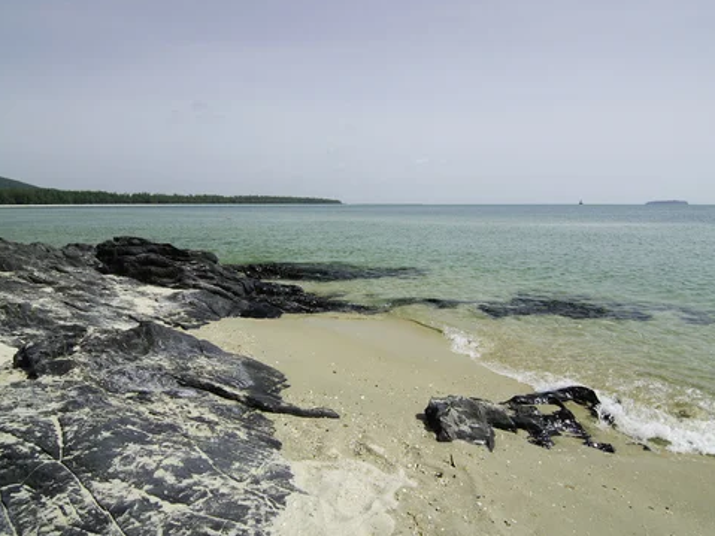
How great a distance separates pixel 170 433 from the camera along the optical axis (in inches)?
235

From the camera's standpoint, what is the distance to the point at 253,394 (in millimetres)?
7989

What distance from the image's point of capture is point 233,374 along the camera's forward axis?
8645 millimetres

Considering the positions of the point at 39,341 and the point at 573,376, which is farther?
the point at 573,376

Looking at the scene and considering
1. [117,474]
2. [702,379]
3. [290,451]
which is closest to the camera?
[117,474]

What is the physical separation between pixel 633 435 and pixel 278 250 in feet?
102

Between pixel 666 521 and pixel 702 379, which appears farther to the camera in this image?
pixel 702 379

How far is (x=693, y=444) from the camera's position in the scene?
7733 mm

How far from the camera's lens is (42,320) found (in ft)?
33.2

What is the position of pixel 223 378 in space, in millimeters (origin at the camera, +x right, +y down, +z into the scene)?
(-2362, 1946, 8348)

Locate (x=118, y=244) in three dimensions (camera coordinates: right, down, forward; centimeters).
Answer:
(-1099, -109, 2186)

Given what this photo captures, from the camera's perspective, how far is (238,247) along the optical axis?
39053 millimetres

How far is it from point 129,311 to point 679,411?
1290cm

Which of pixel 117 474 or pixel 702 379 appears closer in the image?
pixel 117 474

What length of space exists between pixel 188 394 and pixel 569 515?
18.1 feet

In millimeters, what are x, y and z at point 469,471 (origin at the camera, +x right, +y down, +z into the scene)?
(1503, 2729, 6379)

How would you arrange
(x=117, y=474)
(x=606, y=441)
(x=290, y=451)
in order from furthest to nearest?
(x=606, y=441)
(x=290, y=451)
(x=117, y=474)

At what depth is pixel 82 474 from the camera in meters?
4.87

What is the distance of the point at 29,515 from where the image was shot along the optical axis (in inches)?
168

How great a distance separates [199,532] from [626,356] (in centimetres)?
1128

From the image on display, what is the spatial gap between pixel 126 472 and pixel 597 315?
15.5 metres

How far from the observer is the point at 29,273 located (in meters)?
13.3

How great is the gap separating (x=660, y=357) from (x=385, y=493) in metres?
9.59
